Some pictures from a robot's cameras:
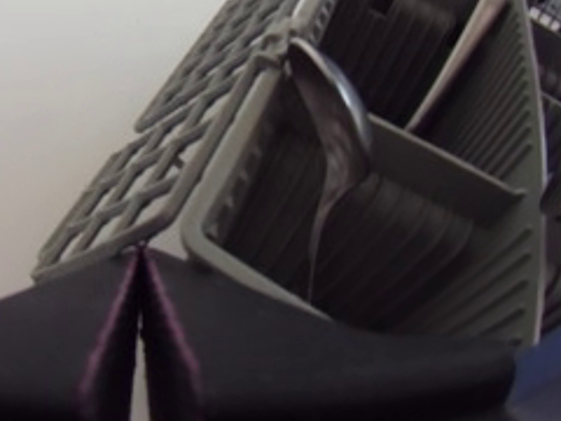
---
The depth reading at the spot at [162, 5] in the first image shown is 29 cm.
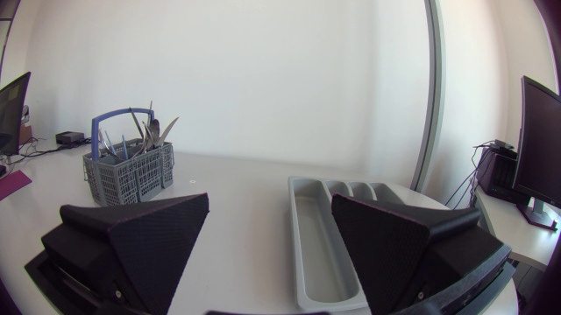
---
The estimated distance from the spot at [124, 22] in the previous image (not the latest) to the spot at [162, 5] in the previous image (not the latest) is 3 cm.
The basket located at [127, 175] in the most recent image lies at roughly 33 cm from the camera.
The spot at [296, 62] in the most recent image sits 73 cm from the camera.
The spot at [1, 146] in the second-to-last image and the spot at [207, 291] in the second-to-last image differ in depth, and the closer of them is the spot at [207, 291] in the second-to-last image.
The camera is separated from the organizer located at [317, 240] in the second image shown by 34 cm.
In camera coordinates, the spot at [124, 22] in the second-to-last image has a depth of 28 cm.
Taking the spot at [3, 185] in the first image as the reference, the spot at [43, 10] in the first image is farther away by 6 cm.
